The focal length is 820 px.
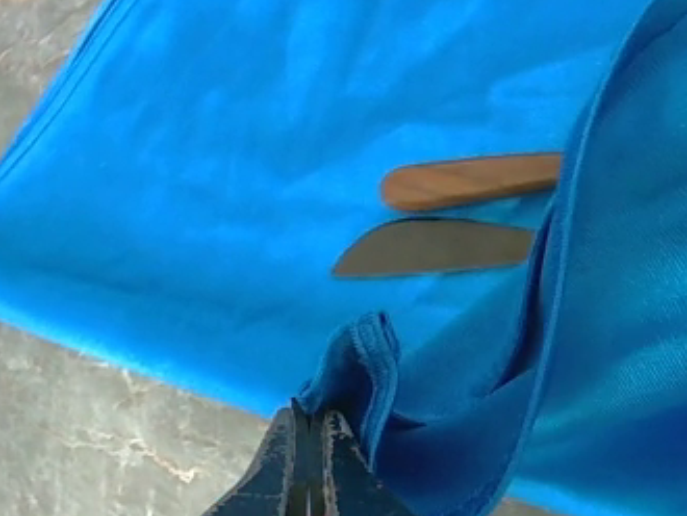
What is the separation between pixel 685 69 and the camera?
0.173 metres

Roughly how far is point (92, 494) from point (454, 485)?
7.47 inches

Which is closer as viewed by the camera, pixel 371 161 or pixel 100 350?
pixel 371 161

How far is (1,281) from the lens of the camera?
31.2 centimetres

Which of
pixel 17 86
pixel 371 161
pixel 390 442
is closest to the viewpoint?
pixel 390 442

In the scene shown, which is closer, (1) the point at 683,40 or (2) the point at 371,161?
(1) the point at 683,40

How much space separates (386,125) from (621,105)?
0.068 metres

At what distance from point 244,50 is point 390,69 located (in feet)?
0.191

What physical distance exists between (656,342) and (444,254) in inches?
2.66

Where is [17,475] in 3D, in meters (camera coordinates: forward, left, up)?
(0.328, 0.135, -0.090)

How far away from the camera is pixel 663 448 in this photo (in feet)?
0.542

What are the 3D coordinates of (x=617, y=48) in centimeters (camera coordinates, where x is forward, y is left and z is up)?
(18.2, -6.0, 4.5)

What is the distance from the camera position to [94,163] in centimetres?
30.6

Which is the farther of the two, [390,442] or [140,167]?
[140,167]

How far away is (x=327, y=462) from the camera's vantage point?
113 mm

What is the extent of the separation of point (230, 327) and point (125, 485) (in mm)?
83

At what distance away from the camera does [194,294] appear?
264mm

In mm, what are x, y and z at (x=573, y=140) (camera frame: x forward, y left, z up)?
(184, -51, 26)

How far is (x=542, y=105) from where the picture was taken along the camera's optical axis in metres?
0.200

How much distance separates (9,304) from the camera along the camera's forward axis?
30.5cm

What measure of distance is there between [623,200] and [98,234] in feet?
0.641

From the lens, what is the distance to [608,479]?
16.7 centimetres

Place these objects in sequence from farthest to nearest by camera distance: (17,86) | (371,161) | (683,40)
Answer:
(17,86) > (371,161) > (683,40)
